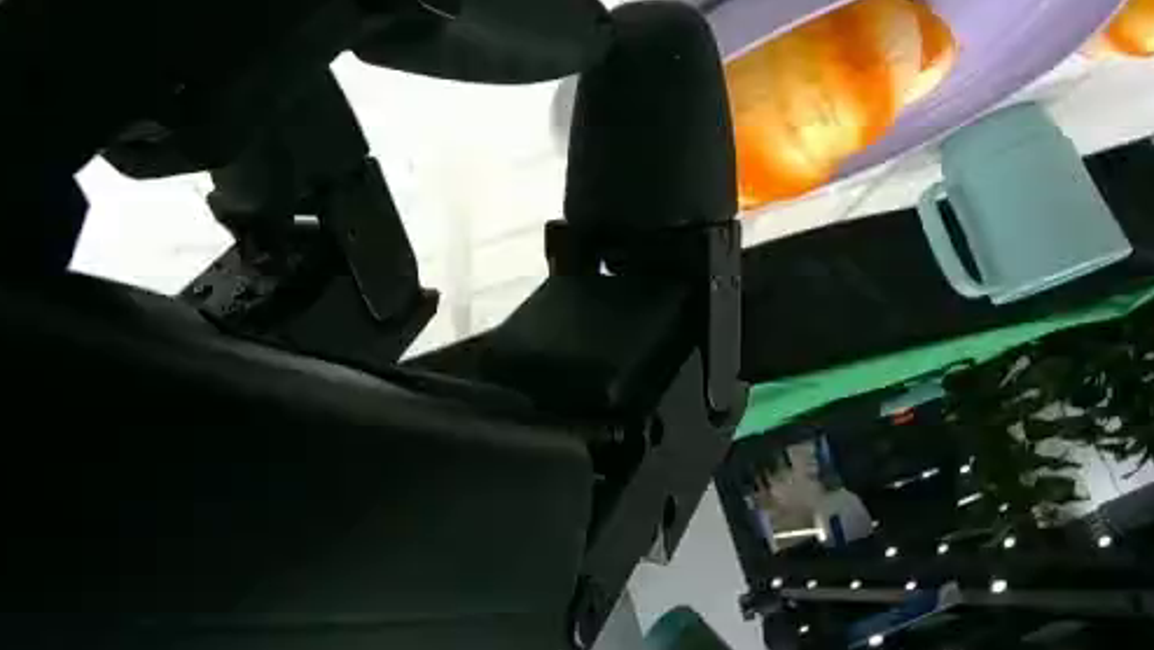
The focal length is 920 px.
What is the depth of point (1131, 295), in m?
1.048
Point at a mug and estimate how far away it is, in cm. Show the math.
Location: (1038, 225)
Edge pixels: (932, 247), (1085, 171)
Size in pixels = √((1085 − 932)² + (247 − 171)²) = 171 px
Physical size ≈ 9.1 cm
Distance from the camera = focal length × physical size ÷ size in pixels = 920 × 9.1 ÷ 171 = 49.0 cm
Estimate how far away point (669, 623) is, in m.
1.388
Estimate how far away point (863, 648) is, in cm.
458.7
